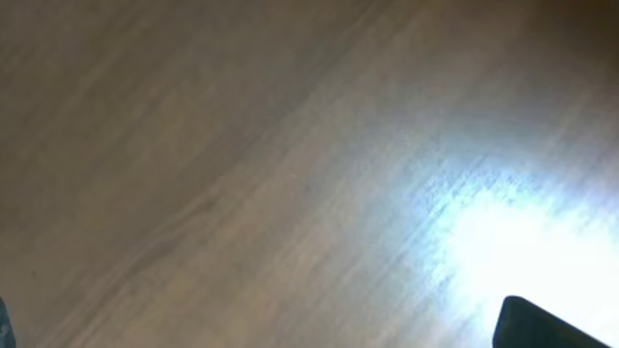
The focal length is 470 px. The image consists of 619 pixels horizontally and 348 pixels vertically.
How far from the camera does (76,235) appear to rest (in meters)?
0.349

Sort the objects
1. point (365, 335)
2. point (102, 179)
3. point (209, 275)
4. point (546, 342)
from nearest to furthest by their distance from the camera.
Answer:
1. point (546, 342)
2. point (102, 179)
3. point (209, 275)
4. point (365, 335)

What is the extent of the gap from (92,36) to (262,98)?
0.142 metres

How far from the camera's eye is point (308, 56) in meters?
0.380

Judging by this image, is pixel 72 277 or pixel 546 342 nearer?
pixel 546 342

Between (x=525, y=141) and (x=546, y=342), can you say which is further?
(x=525, y=141)

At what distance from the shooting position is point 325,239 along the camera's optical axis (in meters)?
0.395

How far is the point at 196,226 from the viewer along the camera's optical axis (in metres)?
0.370

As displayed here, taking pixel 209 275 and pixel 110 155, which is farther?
pixel 209 275

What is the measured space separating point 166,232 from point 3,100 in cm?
16.2

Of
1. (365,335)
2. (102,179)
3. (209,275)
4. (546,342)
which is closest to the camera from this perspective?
(546,342)

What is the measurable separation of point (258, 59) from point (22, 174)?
206mm

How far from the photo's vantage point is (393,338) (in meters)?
0.414

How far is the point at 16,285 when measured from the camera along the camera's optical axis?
34.2cm

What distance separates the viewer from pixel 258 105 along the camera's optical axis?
37.4 cm

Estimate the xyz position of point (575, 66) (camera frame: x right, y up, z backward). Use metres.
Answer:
(0.235, 0.096, -0.434)

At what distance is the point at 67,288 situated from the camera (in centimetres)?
35.1

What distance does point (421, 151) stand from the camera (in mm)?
408

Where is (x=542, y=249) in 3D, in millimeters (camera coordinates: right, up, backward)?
(205, -67, -439)

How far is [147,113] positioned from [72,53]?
0.245ft

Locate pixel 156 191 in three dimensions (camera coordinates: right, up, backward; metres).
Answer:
(-0.122, -0.014, -0.361)

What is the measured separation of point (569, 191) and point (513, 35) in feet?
0.485

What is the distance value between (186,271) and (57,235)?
105 mm
